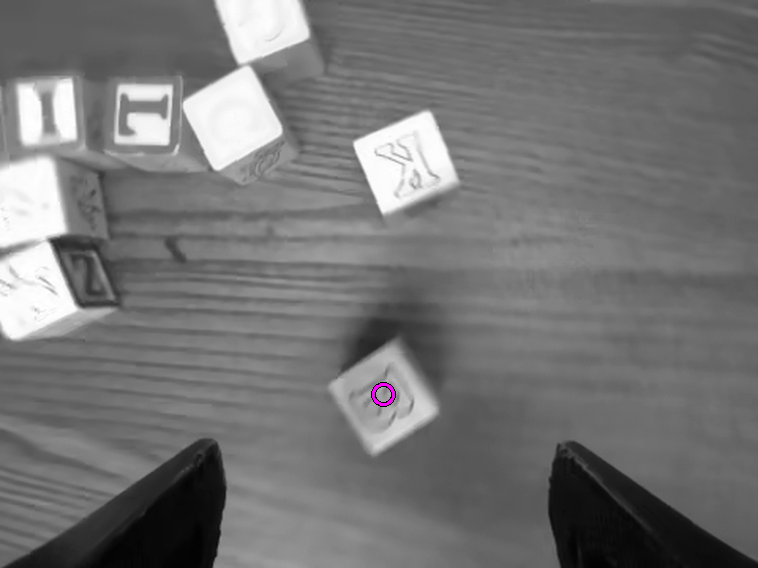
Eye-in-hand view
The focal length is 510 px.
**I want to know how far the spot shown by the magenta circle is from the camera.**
7.1 inches

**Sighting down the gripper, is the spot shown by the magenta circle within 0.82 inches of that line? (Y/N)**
N

